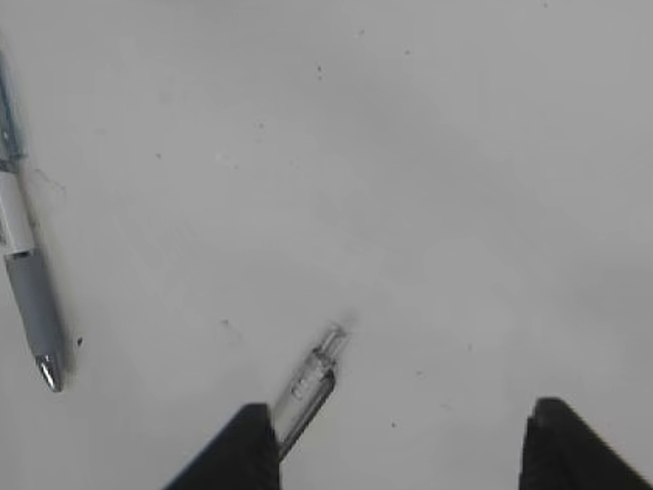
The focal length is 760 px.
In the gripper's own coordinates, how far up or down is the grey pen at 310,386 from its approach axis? 0.096 m down.
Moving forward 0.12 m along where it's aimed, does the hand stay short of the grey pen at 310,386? Yes.
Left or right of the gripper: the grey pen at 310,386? Left.
